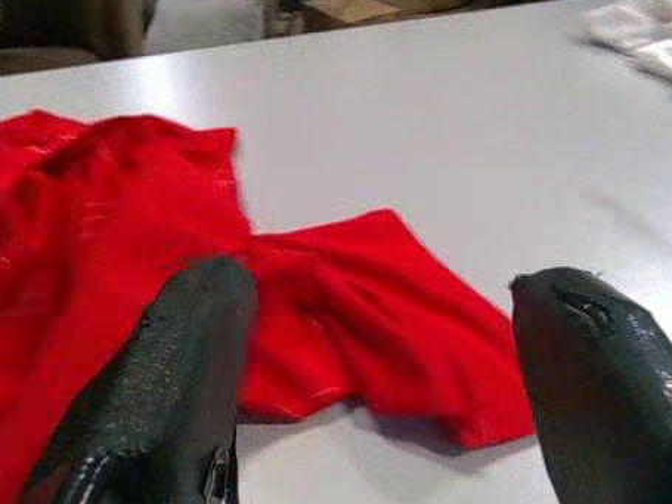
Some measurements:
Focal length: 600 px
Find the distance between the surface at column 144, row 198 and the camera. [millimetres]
Its depth is about 247 millimetres.
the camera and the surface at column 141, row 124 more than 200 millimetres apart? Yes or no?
Yes
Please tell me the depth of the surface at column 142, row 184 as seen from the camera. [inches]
Roughly 10.2 inches.
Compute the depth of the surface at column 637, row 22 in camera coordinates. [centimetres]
The depth is 60.0 centimetres.
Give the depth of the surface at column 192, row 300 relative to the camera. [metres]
Close to 0.078 metres.
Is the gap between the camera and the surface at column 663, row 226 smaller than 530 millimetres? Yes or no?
Yes
